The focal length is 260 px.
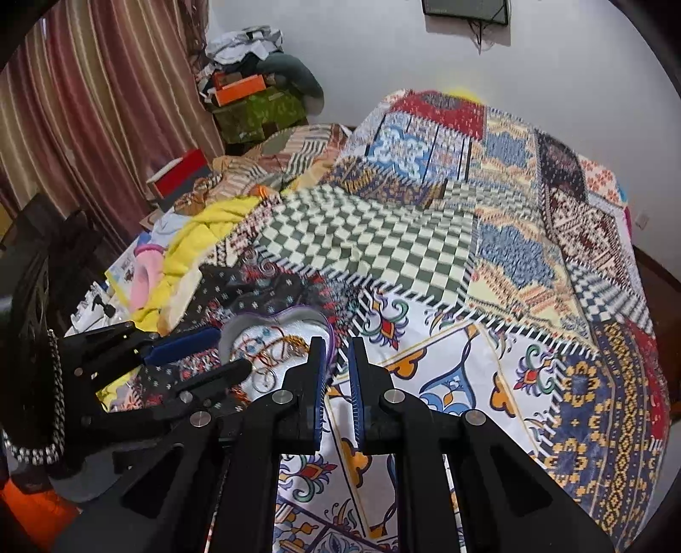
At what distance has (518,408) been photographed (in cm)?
15.4

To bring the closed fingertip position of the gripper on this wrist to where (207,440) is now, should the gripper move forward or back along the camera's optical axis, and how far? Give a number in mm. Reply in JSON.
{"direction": "back", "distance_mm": 74}

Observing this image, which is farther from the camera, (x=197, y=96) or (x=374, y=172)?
(x=197, y=96)

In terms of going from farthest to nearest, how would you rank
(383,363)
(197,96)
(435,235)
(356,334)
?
(197,96)
(435,235)
(356,334)
(383,363)

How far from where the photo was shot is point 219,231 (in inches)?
17.84

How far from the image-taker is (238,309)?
0.874 ft

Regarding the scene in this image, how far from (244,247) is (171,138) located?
160.1 cm

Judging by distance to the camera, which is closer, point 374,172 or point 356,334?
point 356,334

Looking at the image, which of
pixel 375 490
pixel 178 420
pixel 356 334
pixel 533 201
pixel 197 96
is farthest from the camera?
pixel 197 96

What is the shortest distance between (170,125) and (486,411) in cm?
191.8

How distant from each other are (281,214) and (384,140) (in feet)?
1.02

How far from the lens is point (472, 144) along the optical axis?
0.48 metres

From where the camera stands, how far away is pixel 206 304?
0.964ft

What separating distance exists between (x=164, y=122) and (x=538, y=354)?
6.344ft

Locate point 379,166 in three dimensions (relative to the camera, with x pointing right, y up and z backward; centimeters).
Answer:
(9.3, 22.2, -46.9)

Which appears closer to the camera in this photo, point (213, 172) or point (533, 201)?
point (533, 201)

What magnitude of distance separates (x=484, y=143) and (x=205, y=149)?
1662mm

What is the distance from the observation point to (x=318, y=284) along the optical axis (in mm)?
263

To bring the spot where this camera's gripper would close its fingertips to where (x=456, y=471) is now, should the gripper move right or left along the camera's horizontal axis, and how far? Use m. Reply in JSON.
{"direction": "right", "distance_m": 0.035}

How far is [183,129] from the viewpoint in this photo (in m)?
1.30

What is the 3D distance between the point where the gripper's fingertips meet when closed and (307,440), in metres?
0.07

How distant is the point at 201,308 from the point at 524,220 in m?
0.48

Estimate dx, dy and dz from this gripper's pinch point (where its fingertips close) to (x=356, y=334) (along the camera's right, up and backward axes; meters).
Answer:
(0.021, -0.012, -0.104)

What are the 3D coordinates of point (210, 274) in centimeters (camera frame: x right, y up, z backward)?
(-15.4, 0.9, -31.2)

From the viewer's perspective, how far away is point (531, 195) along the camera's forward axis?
396 mm

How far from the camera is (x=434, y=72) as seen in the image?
0.94 m

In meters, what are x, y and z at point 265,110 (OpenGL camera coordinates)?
(-0.379, 0.977, -1.241)
